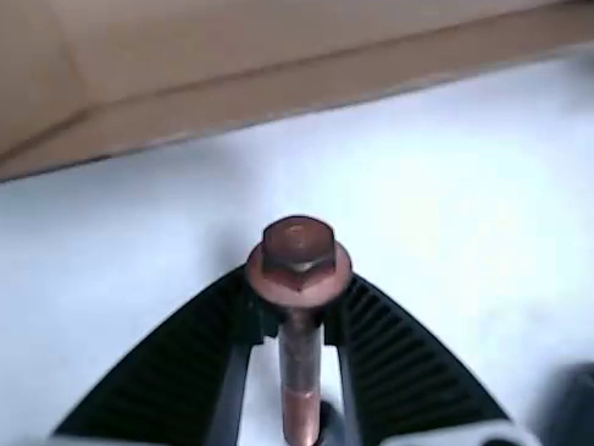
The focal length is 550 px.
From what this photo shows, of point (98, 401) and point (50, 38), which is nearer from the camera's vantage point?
point (98, 401)

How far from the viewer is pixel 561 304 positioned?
161 mm

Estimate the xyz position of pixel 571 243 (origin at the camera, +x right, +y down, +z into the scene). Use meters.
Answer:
(0.078, 0.006, 0.153)

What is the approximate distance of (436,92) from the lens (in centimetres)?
13.9

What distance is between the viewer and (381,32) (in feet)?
0.431

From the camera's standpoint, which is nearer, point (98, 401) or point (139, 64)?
point (98, 401)

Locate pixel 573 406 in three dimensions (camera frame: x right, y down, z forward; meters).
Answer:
(0.081, 0.053, 0.160)

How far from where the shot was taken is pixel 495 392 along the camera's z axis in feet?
0.571

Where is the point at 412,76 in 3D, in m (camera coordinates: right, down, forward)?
(0.019, -0.025, 0.091)

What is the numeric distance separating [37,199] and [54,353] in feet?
0.165

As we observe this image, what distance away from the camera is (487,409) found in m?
0.086

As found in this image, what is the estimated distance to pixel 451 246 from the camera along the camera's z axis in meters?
0.155

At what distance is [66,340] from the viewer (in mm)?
173

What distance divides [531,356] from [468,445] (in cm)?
10.2

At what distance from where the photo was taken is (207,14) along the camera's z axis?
132mm

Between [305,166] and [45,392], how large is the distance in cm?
11.1

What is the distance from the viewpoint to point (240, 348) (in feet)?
0.361

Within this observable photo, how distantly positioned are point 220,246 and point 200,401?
0.070 m

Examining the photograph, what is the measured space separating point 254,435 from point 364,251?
0.242 ft

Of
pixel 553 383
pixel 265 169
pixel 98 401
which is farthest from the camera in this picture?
pixel 553 383

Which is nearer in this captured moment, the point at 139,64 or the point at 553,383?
the point at 139,64

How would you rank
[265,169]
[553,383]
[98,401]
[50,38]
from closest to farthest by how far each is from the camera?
[98,401] < [50,38] < [265,169] < [553,383]

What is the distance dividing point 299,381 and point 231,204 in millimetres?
52
